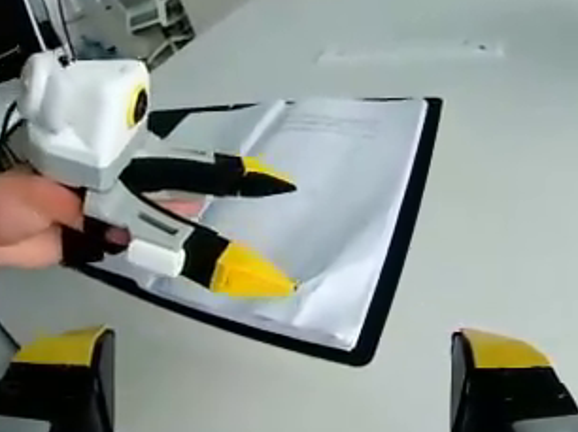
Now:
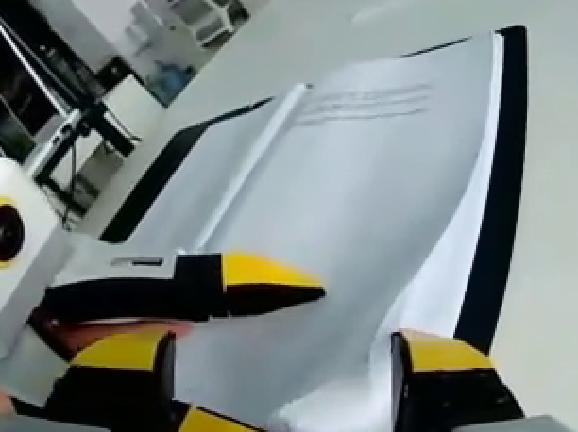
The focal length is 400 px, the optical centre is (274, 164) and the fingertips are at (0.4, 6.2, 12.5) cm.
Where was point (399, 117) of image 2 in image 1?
[358, 138]
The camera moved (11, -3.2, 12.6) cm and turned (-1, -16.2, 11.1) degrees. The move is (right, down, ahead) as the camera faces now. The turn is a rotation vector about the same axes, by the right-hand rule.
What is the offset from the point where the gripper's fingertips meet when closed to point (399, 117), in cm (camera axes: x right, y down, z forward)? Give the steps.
Same point in image 1: (358, 138)
Lens distortion: small
With the camera's turn undone = (358, 138) rotated by (1, 16.2, -11.1) degrees = (478, 99)
Shift in x = 478 − 399 = 79 px
Pixels from centre = 478 − 274 = 204 px
Depth = (focal length × move right − pixels from centre × move ahead) / shift = (400 × 11 − 204 × 12.6) / 79 = (4400 − 2570.4) / 79 = 1829.6 / 79 = 23.2 cm
Right of the camera ≈ 7.5 cm
Down from the camera ≈ -2.8 cm
Offset = (right, down, depth) − fingertips = (7.5, -2.8, 23.2) − (0.4, 6.2, 12.5) = (7.1, -9.0, 10.7) cm
Would closing now pinch that exact spot? no
